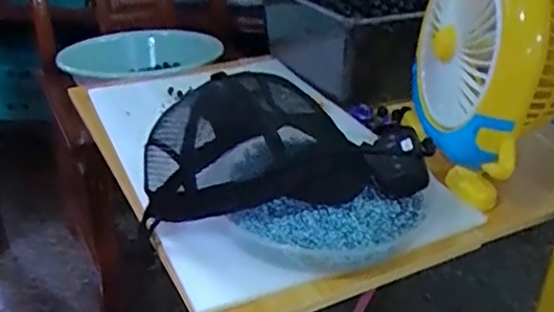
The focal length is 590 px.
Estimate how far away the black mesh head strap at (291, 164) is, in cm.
61.8
